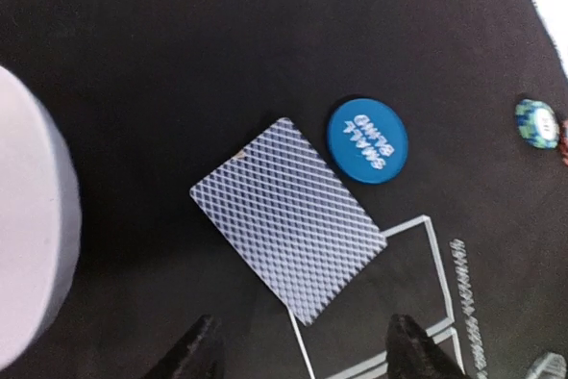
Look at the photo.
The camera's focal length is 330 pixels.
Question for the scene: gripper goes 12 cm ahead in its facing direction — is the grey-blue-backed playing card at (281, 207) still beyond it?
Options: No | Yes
No

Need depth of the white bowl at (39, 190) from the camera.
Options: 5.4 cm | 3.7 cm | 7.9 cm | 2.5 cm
7.9 cm

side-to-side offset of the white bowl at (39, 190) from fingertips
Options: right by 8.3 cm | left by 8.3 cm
left by 8.3 cm

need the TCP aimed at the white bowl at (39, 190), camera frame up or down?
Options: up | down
up

